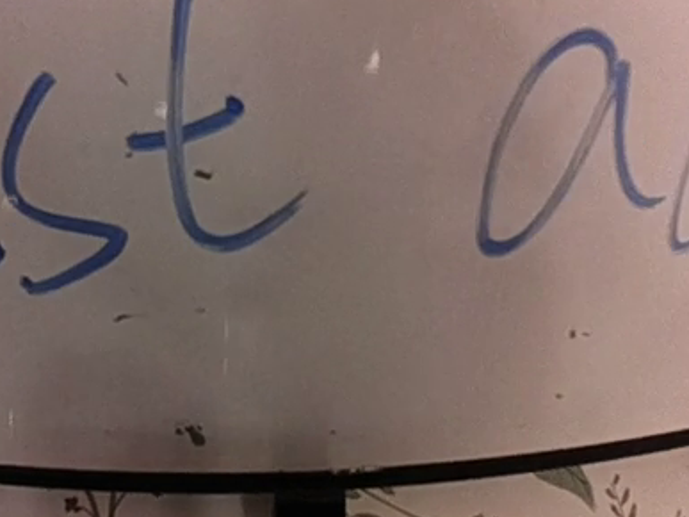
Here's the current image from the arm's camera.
Work out how far pixel (246, 273) is from the camera's viewpoint. Use centimeters.
Answer:
Pixel (246, 273) sits about 9.6 cm away.
If you stretched a string from pixel (479, 316) straight to pixel (675, 93), how long would it be? Use centimeters.
Answer:
Somewhere around 5.3 cm.
How much distance separates the camera from pixel (198, 159)? Use centimeters.
Answer:
Pixel (198, 159) sits about 8.6 cm away.
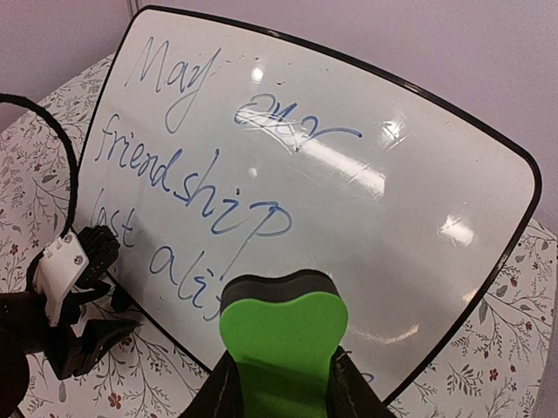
Work out how far pixel (406, 158) is from the camera's viewpoint. Use centimeters.
Answer:
Pixel (406, 158) sits about 17.6 cm away.
If you stretched a string from pixel (313, 380) straight to pixel (95, 285), how long would it be? Use centimeters.
Answer:
Somewhere around 28.8 cm.
How much distance separates the camera from pixel (418, 120)? Use centimeters.
Answer:
Pixel (418, 120) sits about 17.1 cm away.
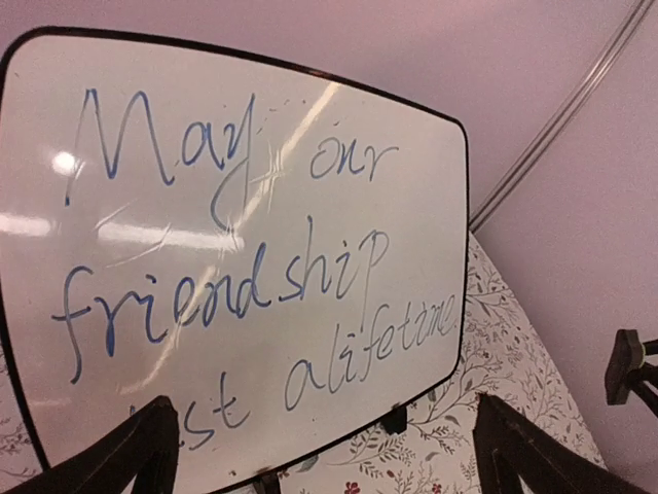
Work out how far pixel (136, 309) is from the camera's viewpoint. Use centimeters.
Answer:
Pixel (136, 309) sits about 16.7 cm away.
If you stretched a string from pixel (607, 309) straight to pixel (393, 254), how long would it be? Use centimeters.
Answer:
Somewhere around 57.4 cm.
How much distance separates the camera from pixel (607, 309)? Use centimeters.
Answer:
Pixel (607, 309) sits about 53.7 cm away.
